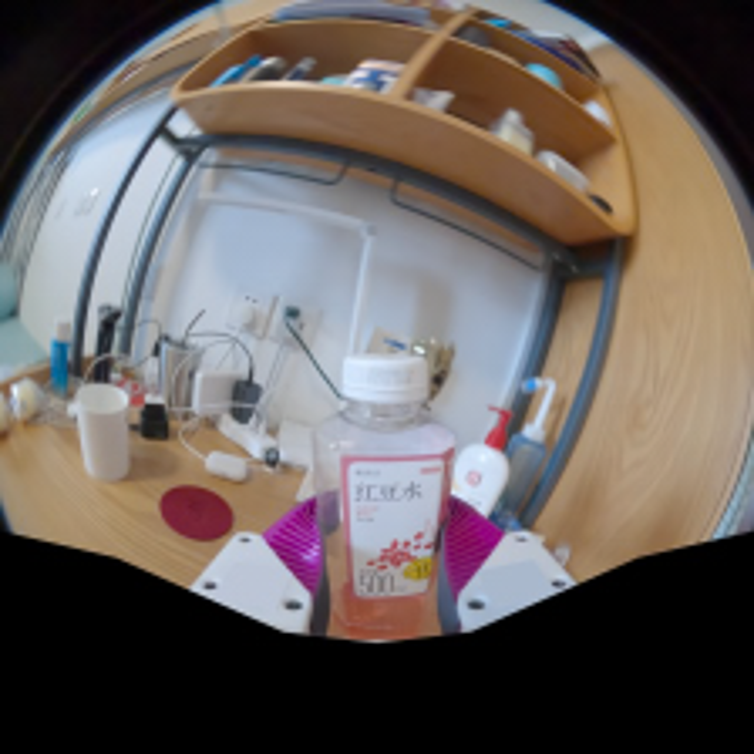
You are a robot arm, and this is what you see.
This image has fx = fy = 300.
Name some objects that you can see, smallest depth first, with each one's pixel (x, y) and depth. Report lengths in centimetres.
- dark red round coaster: [196, 513], 24.1 cm
- white bottle: [479, 479], 33.9 cm
- blue bottle: [526, 449], 40.6 cm
- white power strip: [247, 439], 40.9 cm
- black power adapter: [247, 395], 42.9 cm
- white wall socket: [247, 311], 49.3 cm
- white wall socket: [307, 318], 51.7 cm

